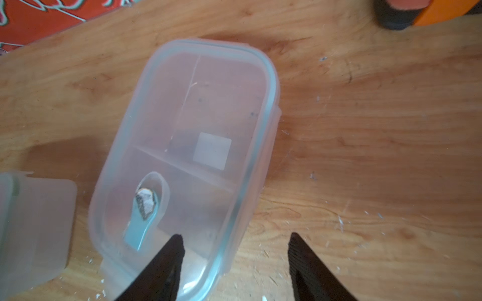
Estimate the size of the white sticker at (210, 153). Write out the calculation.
Real size ≈ 3.6 cm
Edges: (207, 165), (215, 135)
Size in pixels = √((215 − 207)² + (165 − 135)²) = 31 px
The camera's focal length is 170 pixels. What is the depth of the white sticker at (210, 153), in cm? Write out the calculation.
Distance from the camera = focal length × real size ÷ size in pixels = 170 × 3.6 ÷ 31 = 19.7 cm
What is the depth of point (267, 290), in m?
0.16
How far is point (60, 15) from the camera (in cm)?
37.0
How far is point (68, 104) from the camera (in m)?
0.32
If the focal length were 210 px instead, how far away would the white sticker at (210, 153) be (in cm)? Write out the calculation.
Distance from the camera = focal length × real size ÷ size in pixels = 210 × 3.6 ÷ 31 = 24.4 cm
